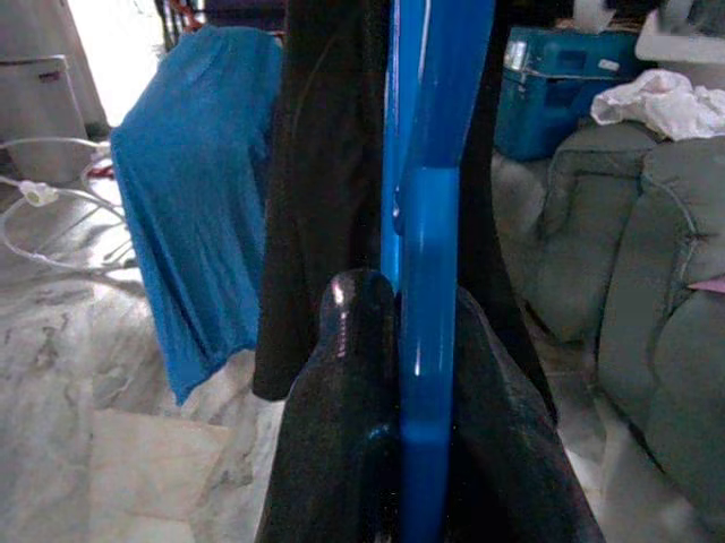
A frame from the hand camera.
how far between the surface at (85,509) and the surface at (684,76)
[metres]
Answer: 1.334
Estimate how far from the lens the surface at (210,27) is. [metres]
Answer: 0.664
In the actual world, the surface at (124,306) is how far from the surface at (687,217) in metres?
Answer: 1.352
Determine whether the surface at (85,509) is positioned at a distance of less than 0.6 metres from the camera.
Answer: No
